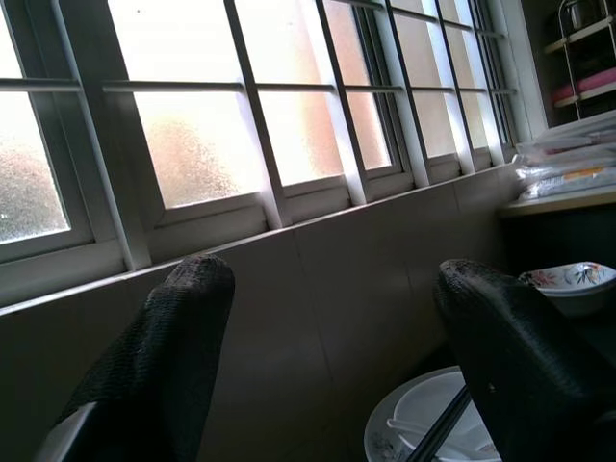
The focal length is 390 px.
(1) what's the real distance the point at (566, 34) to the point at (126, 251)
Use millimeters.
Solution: 1281 millimeters
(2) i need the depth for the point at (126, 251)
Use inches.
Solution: 16.4 inches
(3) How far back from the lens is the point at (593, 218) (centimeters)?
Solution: 74.3 centimeters
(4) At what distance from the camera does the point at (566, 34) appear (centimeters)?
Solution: 109.4 centimeters
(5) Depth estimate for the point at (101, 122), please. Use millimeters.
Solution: 404 millimeters
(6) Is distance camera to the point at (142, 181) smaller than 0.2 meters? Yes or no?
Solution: no
